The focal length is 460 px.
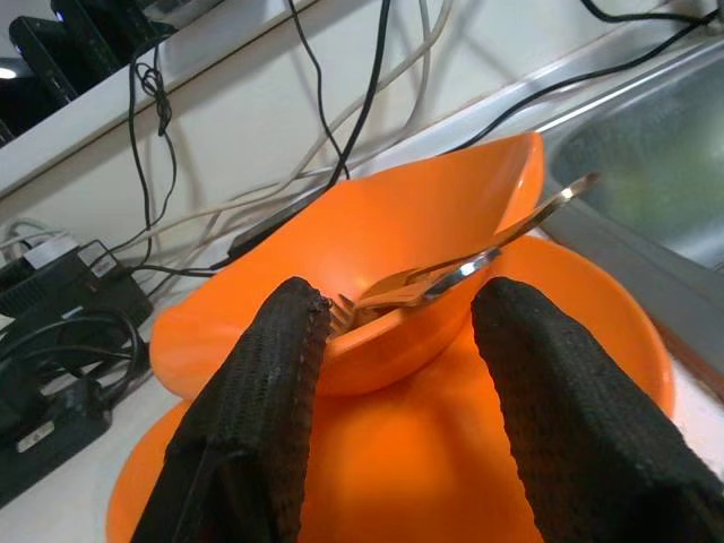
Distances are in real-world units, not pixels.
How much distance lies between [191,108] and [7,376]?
317mm

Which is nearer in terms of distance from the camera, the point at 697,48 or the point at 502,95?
the point at 697,48

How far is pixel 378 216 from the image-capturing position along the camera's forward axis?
0.29 metres

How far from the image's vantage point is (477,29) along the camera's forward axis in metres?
0.47

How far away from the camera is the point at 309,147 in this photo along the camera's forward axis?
50.9 centimetres

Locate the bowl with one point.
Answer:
(453, 226)

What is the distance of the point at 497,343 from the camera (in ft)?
0.30

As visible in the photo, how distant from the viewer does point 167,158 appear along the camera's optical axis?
52.7 cm

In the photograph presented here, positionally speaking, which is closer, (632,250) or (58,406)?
(632,250)

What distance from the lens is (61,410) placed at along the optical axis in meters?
0.33

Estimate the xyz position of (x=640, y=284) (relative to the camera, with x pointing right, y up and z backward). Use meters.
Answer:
(0.112, -0.005, -0.187)

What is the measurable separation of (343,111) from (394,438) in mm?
383

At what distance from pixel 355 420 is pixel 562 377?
14.3 cm

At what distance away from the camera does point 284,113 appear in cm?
49.7

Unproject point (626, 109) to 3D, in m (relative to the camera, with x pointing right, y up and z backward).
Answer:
(0.224, 0.142, -0.392)

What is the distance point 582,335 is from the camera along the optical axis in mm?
73

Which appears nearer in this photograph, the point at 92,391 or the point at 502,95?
the point at 92,391

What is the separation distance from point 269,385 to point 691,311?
161 millimetres
